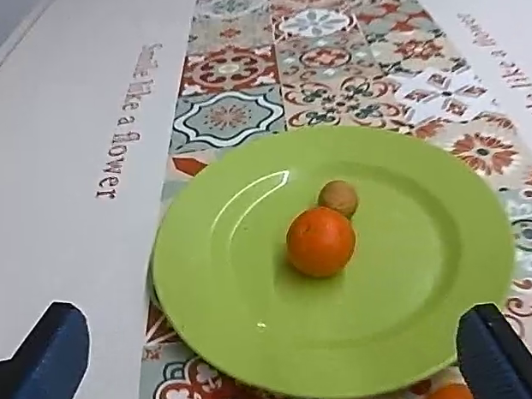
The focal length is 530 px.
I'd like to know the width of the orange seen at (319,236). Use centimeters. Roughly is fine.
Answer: 4
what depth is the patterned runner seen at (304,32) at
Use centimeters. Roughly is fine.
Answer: 59
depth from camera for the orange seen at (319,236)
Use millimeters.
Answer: 293
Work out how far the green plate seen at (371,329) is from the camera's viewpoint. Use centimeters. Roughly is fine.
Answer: 27
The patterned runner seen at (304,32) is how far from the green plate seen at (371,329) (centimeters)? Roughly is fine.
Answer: 40
